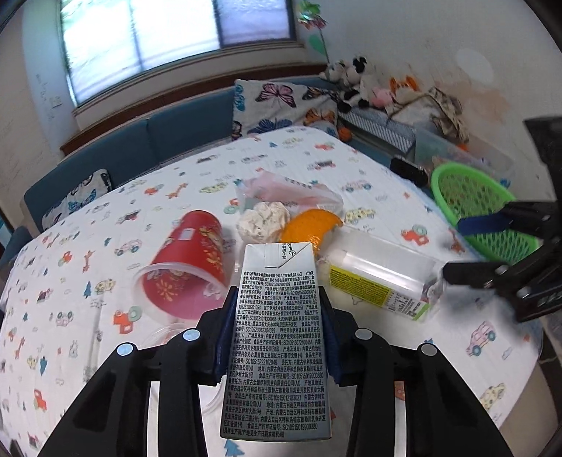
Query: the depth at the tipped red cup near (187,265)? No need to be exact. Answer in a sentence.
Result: The tipped red cup near (187,265) appears at a camera distance of 154 millimetres.
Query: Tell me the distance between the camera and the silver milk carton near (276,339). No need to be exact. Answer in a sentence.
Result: The distance between the lens and the silver milk carton near (276,339) is 87 millimetres.
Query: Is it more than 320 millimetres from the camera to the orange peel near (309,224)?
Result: Nope
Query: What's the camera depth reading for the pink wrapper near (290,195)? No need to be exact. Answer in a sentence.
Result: The picture puts the pink wrapper near (290,195) at a depth of 253 millimetres.
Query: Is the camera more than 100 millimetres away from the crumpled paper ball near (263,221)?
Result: Yep
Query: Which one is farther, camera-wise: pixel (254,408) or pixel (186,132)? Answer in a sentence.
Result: Of pixel (254,408) and pixel (186,132), the one sitting further away is pixel (186,132).
